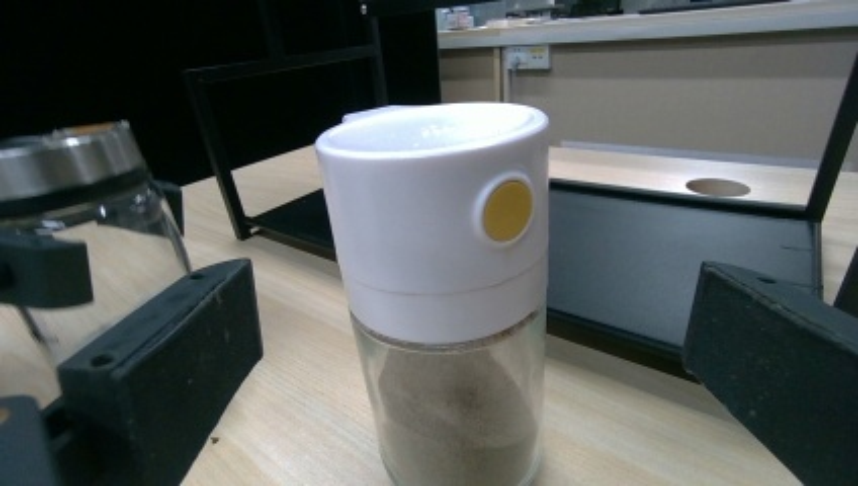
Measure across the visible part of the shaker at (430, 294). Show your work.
Physical size: about 5.4 cm
Edges: (349, 294), (545, 294)
Size in pixels = 545 - 349 = 196 px
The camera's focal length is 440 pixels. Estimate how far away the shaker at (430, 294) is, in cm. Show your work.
Distance = focal length * physical size / size in pixels = 440 * 5.4 / 196 = 12.1 cm
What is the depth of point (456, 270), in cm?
10.3
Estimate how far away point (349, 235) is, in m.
0.11
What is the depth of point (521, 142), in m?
0.10
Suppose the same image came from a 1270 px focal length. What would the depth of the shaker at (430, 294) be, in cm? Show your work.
Distance = focal length * physical size / size in pixels = 1270 * 5.4 / 196 = 35.0 cm
